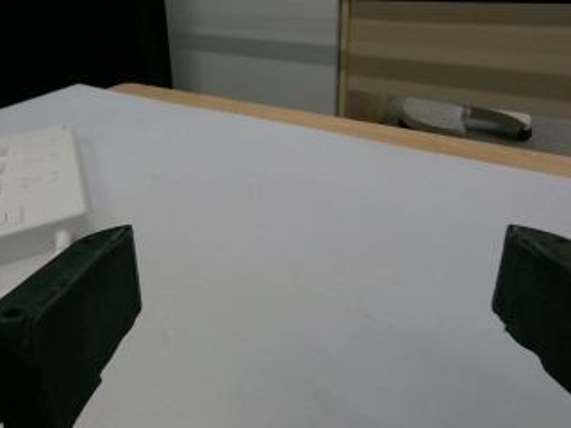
- the surface at (486, 386) depth: 19 cm
- the surface at (377, 120)/the surface at (555, 362) farther from lens: the surface at (377, 120)
- estimated 3D distance, the surface at (488, 168) to the surface at (486, 386): 24 cm
- the surface at (539, 387) depth: 19 cm
- shallower of the surface at (488, 168) and the surface at (277, 232): the surface at (277, 232)
- distance from camera to the surface at (177, 61): 182 cm
